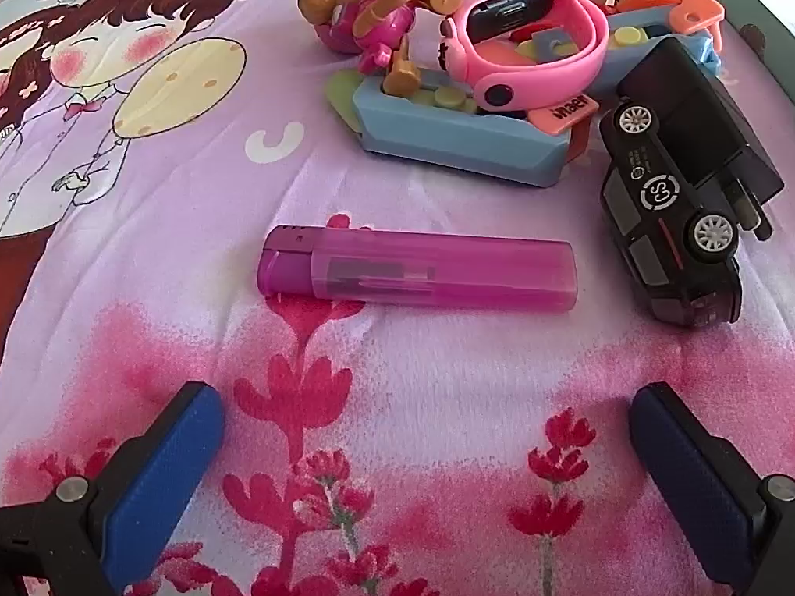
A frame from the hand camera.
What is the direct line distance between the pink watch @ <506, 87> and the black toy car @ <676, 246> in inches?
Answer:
2.5
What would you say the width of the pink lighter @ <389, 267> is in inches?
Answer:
0.7
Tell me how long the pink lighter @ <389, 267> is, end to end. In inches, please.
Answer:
3.1
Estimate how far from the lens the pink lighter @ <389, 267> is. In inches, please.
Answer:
4.5
